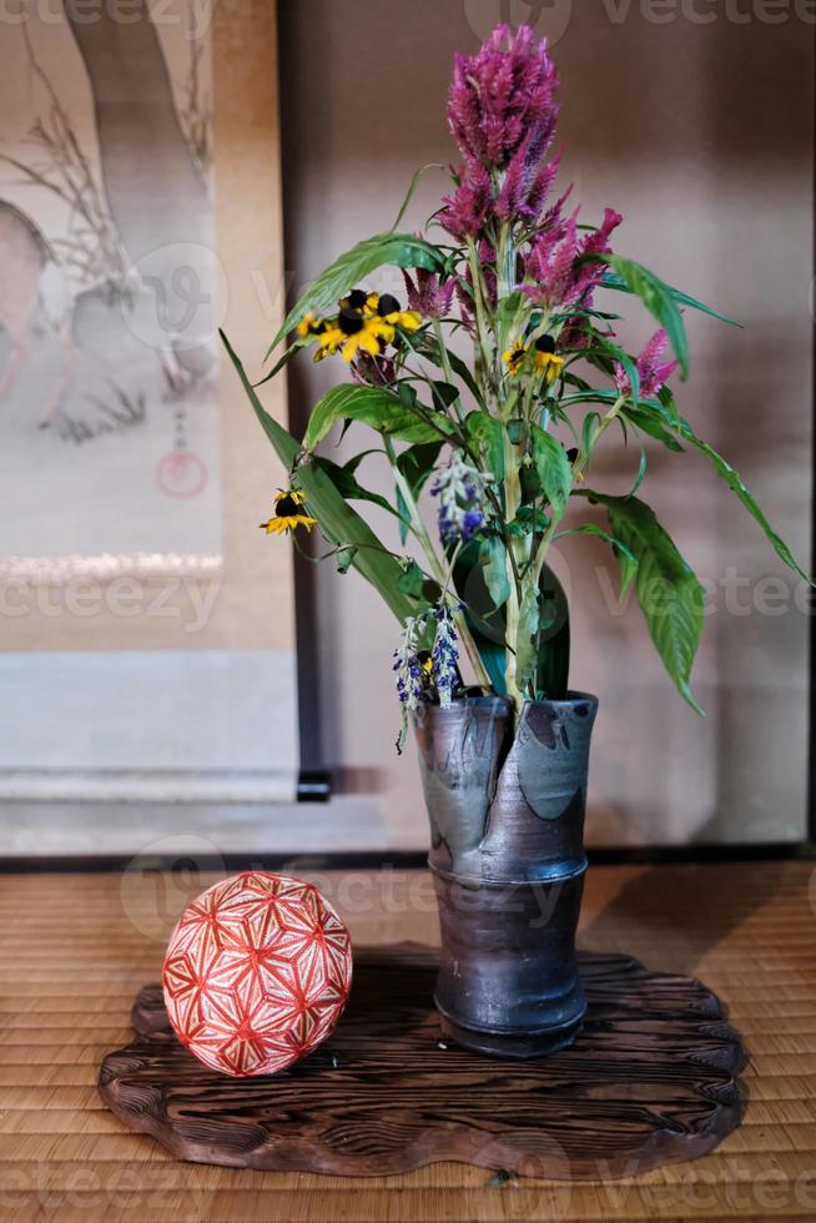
the purple celosia plume located at (502, 132) span:
5 inches.
the burnt wood slab stand camera depth:
36 inches.
the dark glazed ceramic vase grasp width:
4 inches.
bigger object the dark glazed ceramic vase | the burnt wood slab stand:
The burnt wood slab stand.
the purple celosia plume located at (502, 132) real width:
2 inches.
